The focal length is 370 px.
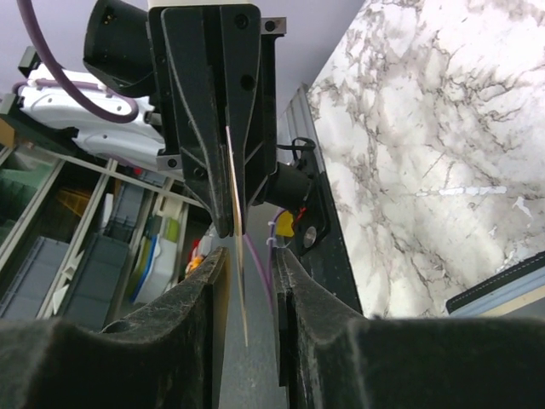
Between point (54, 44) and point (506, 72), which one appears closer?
point (506, 72)

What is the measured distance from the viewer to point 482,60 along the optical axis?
1.094ft

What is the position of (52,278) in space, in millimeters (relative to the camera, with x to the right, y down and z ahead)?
(-1248, 418, 2057)

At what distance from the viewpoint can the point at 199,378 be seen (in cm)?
7.6

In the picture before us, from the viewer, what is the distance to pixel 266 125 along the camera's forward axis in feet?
0.758

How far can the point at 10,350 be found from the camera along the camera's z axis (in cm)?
3.1

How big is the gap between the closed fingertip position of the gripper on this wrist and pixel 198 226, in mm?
2634

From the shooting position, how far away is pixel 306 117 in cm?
67.1

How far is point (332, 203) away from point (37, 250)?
220.5 cm

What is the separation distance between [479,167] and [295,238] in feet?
0.953

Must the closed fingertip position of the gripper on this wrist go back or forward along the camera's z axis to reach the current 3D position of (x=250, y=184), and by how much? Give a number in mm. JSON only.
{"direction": "forward", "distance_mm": 69}

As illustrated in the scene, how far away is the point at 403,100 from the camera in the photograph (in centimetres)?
42.4

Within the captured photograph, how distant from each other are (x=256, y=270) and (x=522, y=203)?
0.447 meters

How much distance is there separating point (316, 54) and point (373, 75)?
23.3cm

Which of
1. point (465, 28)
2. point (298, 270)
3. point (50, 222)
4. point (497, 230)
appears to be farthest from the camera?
point (50, 222)

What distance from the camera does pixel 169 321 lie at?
0.073m

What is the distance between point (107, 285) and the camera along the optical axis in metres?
2.066

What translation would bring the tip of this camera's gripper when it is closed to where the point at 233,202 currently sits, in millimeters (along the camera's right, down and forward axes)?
(-9, -20, 22)

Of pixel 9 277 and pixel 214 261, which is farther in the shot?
pixel 9 277

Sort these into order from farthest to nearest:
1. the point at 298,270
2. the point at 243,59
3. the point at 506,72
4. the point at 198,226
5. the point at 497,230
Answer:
1. the point at 198,226
2. the point at 506,72
3. the point at 497,230
4. the point at 243,59
5. the point at 298,270

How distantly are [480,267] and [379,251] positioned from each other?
11.5 centimetres

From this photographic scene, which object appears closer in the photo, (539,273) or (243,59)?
(243,59)

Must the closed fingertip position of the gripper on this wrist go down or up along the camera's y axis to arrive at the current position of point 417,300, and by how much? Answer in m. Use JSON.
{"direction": "down", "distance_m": 0.062}

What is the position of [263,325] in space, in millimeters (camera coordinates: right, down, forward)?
(-14, 181, 552)

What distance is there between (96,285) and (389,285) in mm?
2052

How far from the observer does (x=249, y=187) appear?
0.703 feet

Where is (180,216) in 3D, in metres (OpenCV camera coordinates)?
(-0.682, 0.091, 2.714)
